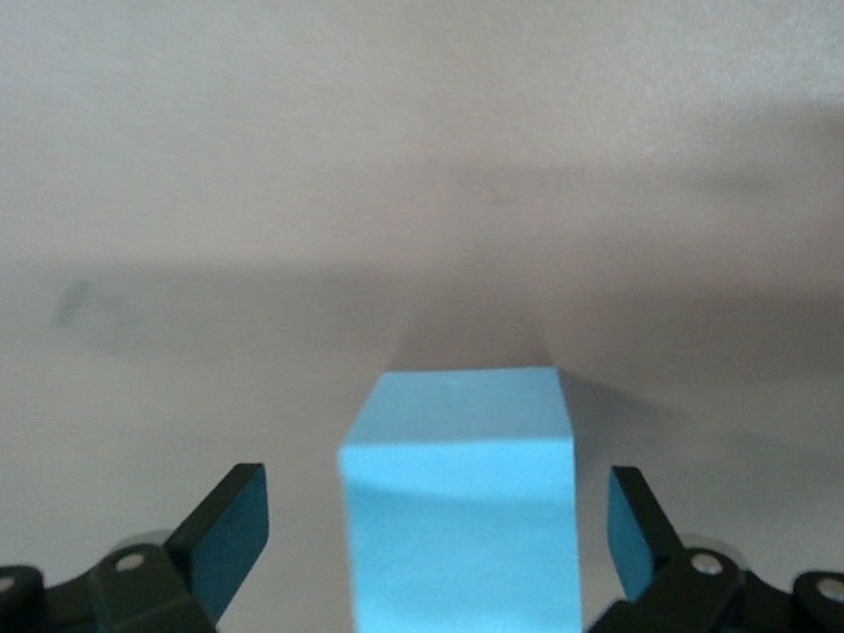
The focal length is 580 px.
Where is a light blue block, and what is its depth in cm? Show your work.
Pixel: (457, 468)
Edges: (347, 508), (575, 498)
Apparent size = sqrt((575 - 347)^2 + (508 - 498)^2) = 228 px
Actual size ≈ 5.8 cm
Distance = focal length * actual size / apparent size = 580 * 5.8 / 228 = 14.8 cm
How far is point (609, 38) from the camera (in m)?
0.186
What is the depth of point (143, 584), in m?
0.098
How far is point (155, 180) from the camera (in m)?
0.201
